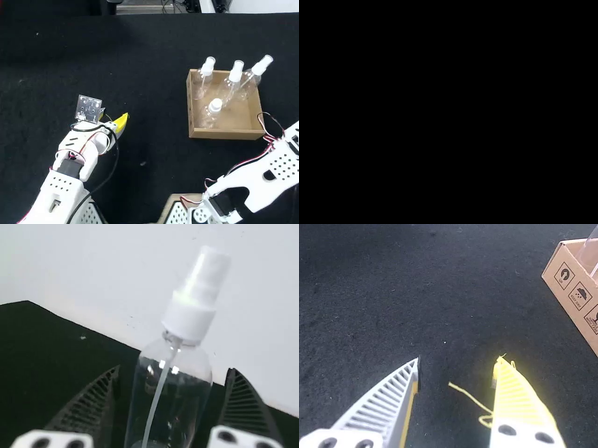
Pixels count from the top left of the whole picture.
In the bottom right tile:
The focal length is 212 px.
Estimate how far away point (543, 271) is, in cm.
28.8
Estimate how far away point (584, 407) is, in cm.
19.5
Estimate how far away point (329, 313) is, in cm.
24.5
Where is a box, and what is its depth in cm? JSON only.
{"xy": [575, 294], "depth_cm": 24.7}
